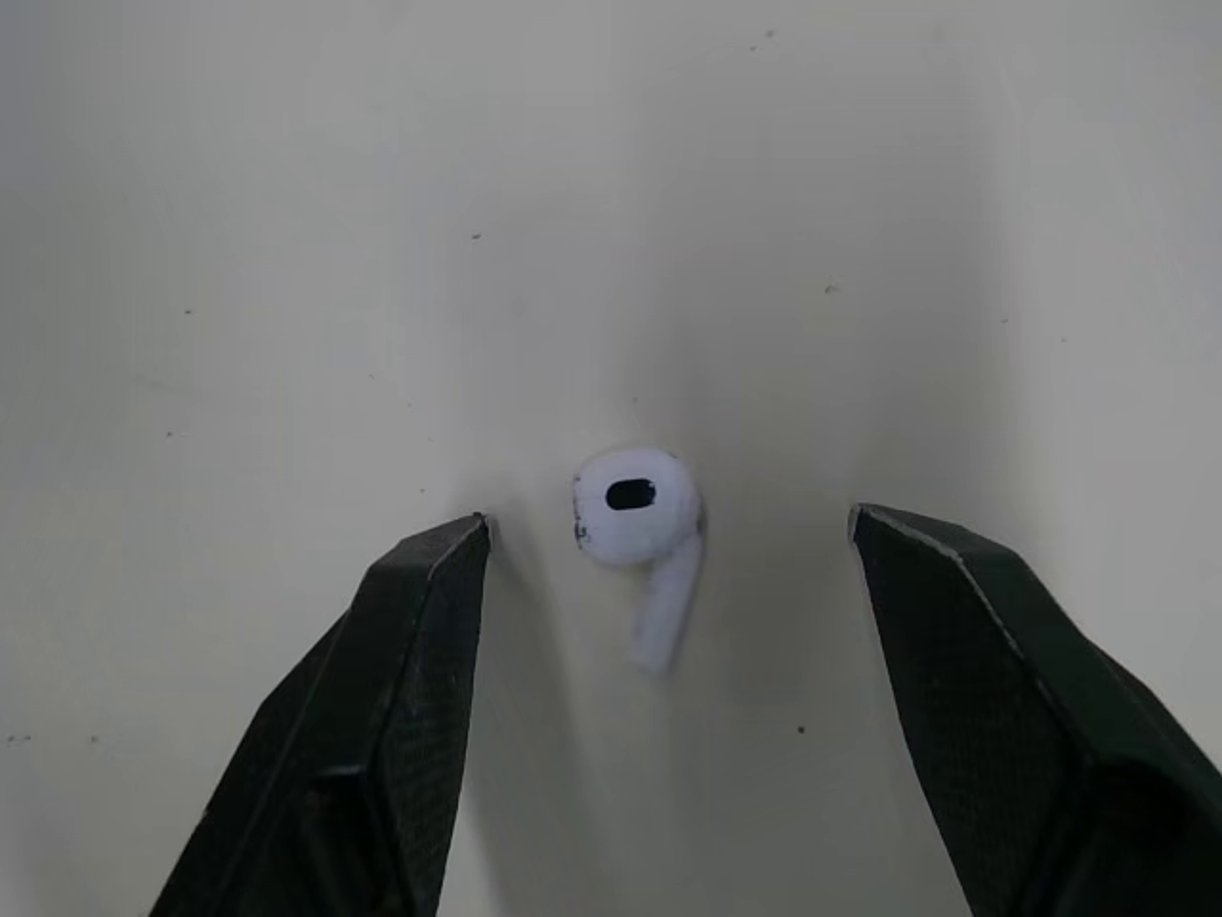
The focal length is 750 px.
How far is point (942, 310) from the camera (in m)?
0.10
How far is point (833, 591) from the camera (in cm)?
10.3
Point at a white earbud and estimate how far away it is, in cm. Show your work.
Pixel: (634, 495)
Edges: (596, 559), (699, 559)
Size in the image = 699 - 596 = 103 px
True size ~ 1.4 cm
Depth = focal length * true size / size in the image = 750 * 1.4 / 103 = 10.2 cm
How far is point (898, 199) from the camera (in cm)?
10.0
